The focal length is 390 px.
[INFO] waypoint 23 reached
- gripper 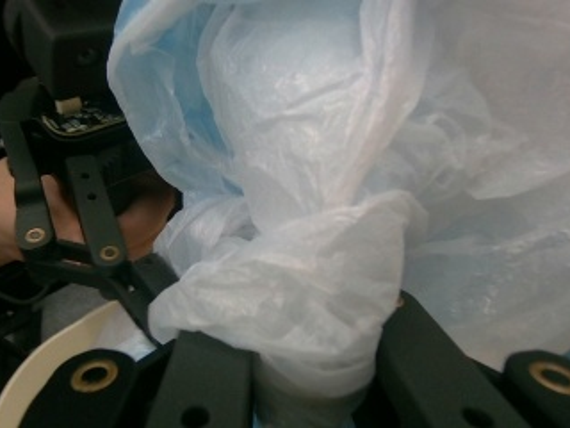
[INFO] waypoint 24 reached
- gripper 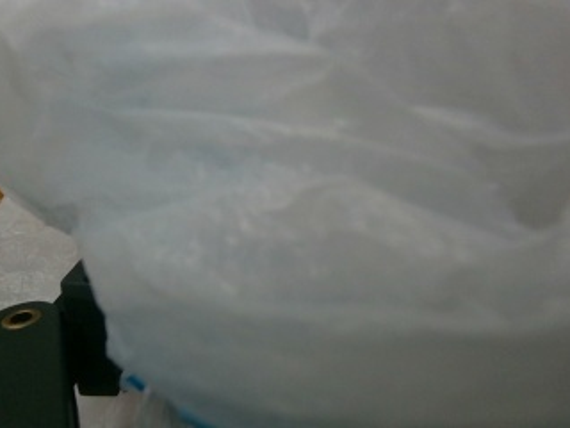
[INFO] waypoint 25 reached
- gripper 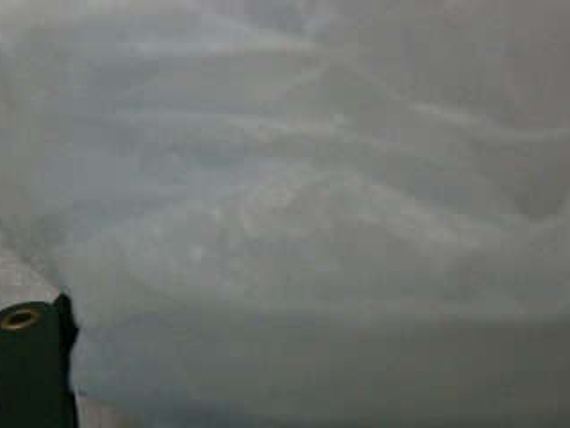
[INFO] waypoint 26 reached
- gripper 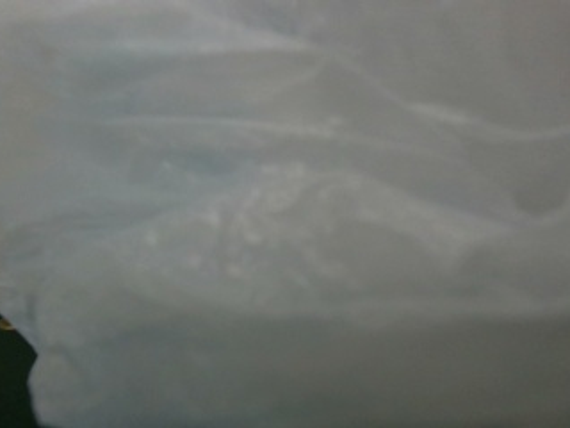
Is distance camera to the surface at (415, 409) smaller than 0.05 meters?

no

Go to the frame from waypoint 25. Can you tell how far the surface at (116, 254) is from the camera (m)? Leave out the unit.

0.106

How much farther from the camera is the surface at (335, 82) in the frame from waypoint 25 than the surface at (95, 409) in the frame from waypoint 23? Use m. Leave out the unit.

0.141

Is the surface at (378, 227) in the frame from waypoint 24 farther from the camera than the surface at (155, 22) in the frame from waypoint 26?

no

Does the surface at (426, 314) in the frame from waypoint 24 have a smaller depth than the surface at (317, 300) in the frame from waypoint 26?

yes

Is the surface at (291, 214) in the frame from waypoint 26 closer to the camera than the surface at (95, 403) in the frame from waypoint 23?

no

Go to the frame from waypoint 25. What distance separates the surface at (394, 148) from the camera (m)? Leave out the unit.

0.173

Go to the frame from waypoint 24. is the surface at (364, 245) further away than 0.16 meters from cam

no

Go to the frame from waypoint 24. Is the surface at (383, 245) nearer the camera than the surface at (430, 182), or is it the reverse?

surface at (383, 245)

